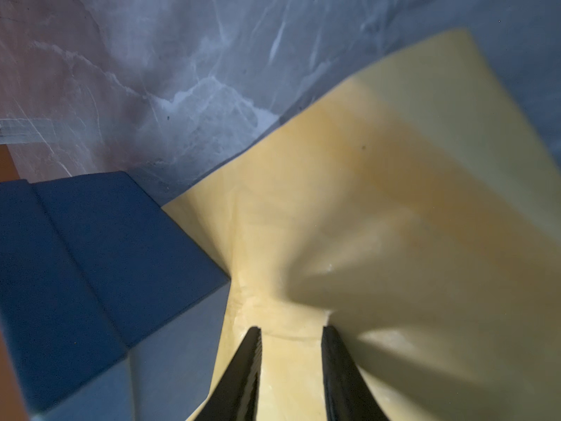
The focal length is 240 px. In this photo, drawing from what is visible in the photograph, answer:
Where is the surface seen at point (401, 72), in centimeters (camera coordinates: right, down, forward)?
(3.1, -3.3, 5.8)

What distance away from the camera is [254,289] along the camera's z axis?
0.387ft

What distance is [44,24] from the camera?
0.210 meters

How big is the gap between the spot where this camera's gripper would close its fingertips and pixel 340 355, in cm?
2.6

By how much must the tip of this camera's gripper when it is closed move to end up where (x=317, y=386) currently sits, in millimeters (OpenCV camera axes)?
(13, 27, 13)

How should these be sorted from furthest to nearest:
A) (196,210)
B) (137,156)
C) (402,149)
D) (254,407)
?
(137,156), (196,210), (254,407), (402,149)

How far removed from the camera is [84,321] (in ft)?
0.311

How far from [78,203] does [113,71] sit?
0.081 m

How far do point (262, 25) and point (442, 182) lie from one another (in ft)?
0.242

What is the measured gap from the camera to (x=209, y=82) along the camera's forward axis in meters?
0.102

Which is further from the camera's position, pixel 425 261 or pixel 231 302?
pixel 231 302

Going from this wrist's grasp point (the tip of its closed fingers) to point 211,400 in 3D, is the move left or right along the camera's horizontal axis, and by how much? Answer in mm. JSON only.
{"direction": "left", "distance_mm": 21}

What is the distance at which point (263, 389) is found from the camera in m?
0.138

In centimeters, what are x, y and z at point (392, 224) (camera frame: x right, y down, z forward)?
(3.3, 0.4, 6.8)

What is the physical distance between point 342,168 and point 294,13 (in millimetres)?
47

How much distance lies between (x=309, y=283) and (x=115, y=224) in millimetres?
115

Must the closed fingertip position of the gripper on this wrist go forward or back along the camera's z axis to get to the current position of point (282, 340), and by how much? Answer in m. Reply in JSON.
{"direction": "forward", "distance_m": 0.020}

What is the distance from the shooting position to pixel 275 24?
0.076 m

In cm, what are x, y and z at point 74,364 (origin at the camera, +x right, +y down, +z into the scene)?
(-6.9, 4.8, 8.4)

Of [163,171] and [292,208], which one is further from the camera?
[163,171]

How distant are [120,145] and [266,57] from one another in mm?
147

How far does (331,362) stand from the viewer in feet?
0.250

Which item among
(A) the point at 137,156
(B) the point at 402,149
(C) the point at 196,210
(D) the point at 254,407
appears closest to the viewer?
(B) the point at 402,149

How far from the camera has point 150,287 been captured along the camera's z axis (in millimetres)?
113

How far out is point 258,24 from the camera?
0.080m

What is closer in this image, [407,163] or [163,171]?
[407,163]

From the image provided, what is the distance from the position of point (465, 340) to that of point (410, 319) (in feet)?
0.046
